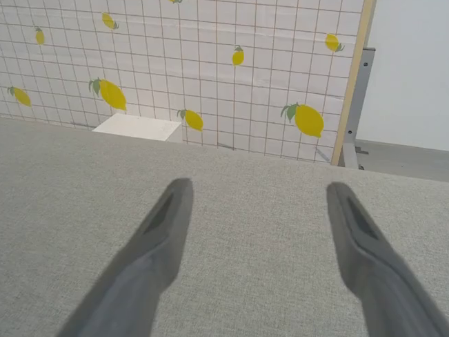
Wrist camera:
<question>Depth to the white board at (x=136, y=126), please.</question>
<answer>39.4 inches</answer>
